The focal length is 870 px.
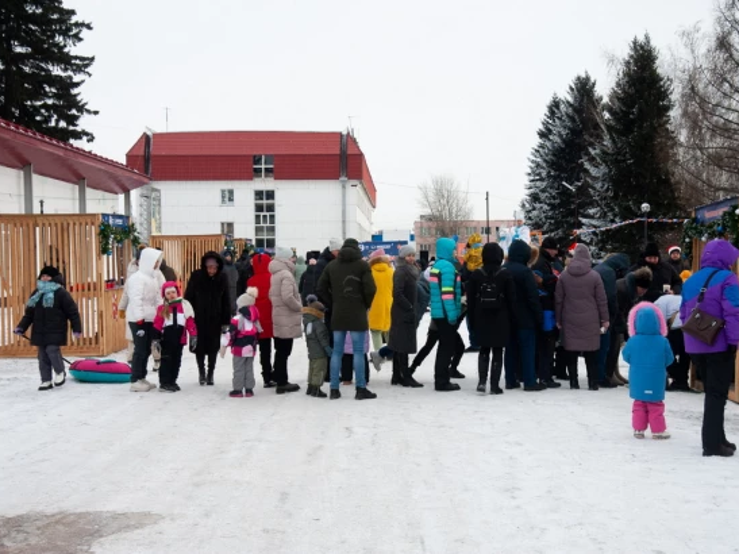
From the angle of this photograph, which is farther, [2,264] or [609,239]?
[609,239]

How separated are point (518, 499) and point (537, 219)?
52687mm

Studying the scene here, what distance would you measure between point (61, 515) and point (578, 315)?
7370mm

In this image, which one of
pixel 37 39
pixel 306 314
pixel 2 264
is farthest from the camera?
pixel 37 39

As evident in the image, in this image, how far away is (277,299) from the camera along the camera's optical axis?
37.1 feet

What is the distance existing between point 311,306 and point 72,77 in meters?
38.8

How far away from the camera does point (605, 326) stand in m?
11.4

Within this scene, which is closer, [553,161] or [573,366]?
[573,366]

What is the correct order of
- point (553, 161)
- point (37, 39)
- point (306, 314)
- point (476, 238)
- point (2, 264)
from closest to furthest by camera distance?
point (306, 314), point (476, 238), point (2, 264), point (37, 39), point (553, 161)

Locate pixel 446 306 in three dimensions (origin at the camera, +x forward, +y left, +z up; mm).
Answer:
(11363, -1005, -379)

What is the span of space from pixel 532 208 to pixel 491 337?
4925cm

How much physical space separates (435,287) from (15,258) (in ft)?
27.6

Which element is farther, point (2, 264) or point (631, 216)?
point (631, 216)

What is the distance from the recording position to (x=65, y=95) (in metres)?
44.8

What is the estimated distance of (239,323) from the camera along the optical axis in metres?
11.3

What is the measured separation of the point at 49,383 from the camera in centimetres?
1190

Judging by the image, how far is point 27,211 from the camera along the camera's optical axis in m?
20.5

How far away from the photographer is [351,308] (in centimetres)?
1086

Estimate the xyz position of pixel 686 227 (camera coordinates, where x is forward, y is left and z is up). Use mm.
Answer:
(12122, -4447, 691)

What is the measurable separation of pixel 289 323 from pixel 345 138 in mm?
57816

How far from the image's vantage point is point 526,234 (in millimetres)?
28081

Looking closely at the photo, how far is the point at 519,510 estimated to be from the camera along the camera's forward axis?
5.88 meters

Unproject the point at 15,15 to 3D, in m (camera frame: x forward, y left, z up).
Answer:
(42.14, 16.94, 12.51)
